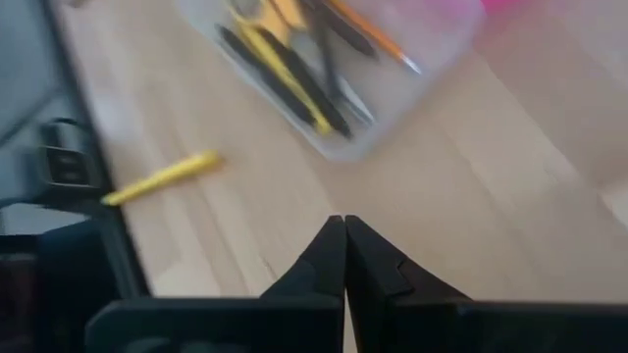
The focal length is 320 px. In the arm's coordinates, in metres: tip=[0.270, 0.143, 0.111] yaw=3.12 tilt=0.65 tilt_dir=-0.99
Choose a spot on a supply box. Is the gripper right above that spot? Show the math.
Supply box: at (393, 88)
Where the gripper would land: (397, 228)
Error right in the picture ≈ 0.002 m
Error up in the picture ≈ 0.099 m
Picture right, in the arm's axes = (cos(yaw), sin(yaw)) = (cos(3.12), sin(3.12)) = (-1.000, 0.022)
Picture up, in the arm's axes = (-sin(yaw), cos(yaw)) = (-0.022, -1.000)
Move = error right × picture right + error up × picture up = 0.002 × (-1.000, 0.022) + 0.099 × (-0.022, -1.000) = (-0.004, -0.099) m
Target = tip + move = (0.270, 0.143) + (-0.004, -0.099) = (0.266, 0.044) m
Length of the move = √((-0.004)² + (-0.099)²) = 0.099 m
Lined up (within 0.02 m)? 0.099 ≥ 0.02, so no
